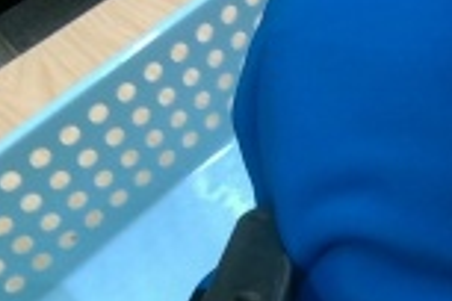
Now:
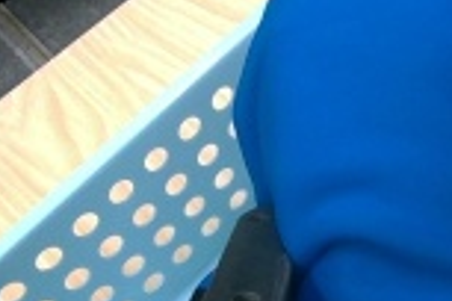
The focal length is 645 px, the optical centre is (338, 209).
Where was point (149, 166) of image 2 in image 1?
[121, 98]
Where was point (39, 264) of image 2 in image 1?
[33, 161]
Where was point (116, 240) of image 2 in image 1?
[92, 154]
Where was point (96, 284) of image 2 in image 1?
[73, 188]
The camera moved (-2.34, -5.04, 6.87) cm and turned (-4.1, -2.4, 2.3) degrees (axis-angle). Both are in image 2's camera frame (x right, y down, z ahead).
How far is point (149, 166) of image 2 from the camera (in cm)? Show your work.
Same point in image 1: (121, 98)
Lens distortion: small
With the camera's turn undone = (121, 98) rotated by (4.1, 2.4, -2.3) degrees = (143, 60)
Parallax in y = 60 − 166 = -106 px
Pixels from centre = 60 − 209 = -149 px
Depth = (focal length × move down − pixels from centre × move ahead) ÷ parallax = (645 × (-5.04) − (-149) × 6.87) ÷ (-106) = (-3250.8 − (-1023.63)) ÷ (-106) = -2227.17 ÷ (-106) = 21.0 cm
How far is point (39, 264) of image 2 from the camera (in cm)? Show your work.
Same point in image 1: (33, 161)
Lens distortion: small
With the camera's turn undone = (33, 161) rotated by (4.1, 2.4, -2.3) degrees = (61, 127)
Parallax in y = 127 − 264 = -137 px
Pixels from centre = 127 − 209 = -82 px
Depth = (focal length × move down − pixels from centre × move ahead) ÷ parallax = (645 × (-5.04) − (-82) × 6.87) ÷ (-137) = (-3250.8 − (-563.34)) ÷ (-137) = -2687.46 ÷ (-137) = 19.6 cm
